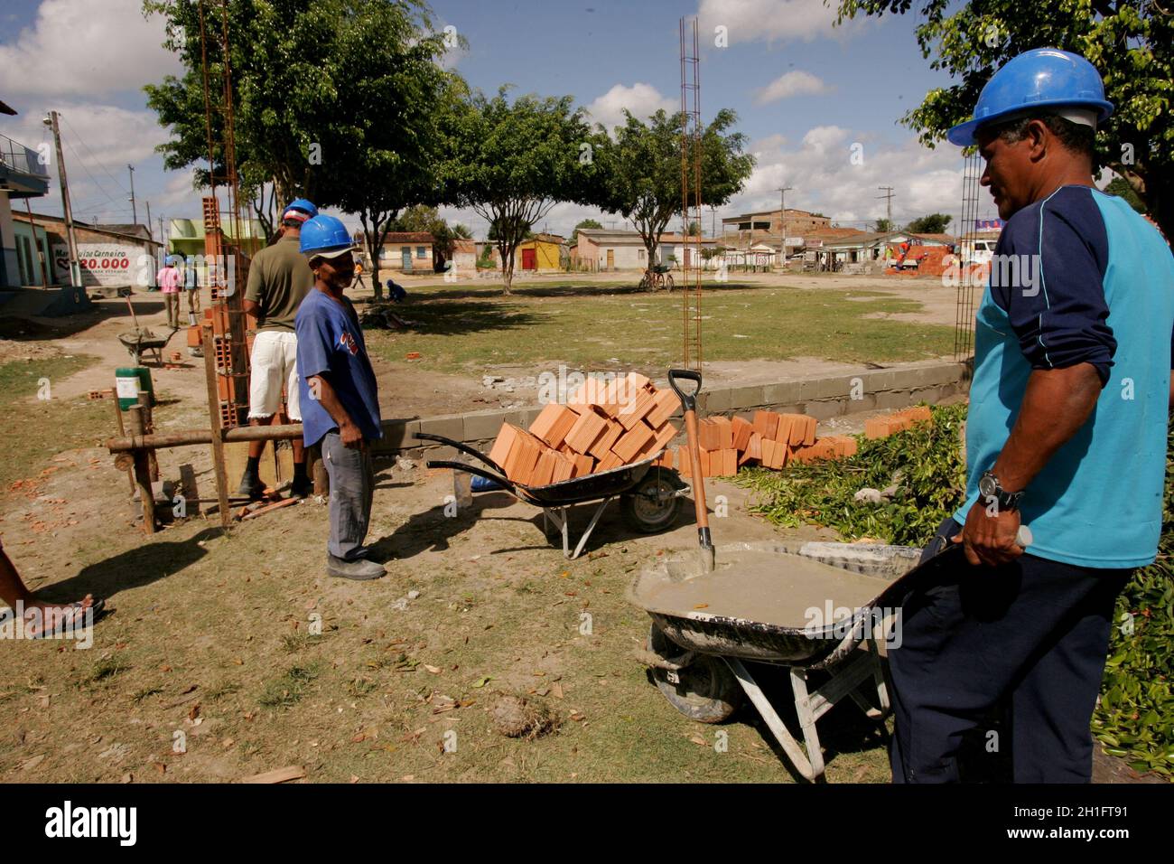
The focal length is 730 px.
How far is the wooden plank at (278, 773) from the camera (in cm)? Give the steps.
Endpoints: (243, 783), (305, 770)
Physical size ≈ 24.3 cm
Apparent size = √((305 - 243)² + (783 - 770)²) = 63 px
Distance from the camera = focal length · physical size / apparent size = 730 · 24.3 / 63 = 281.6 cm
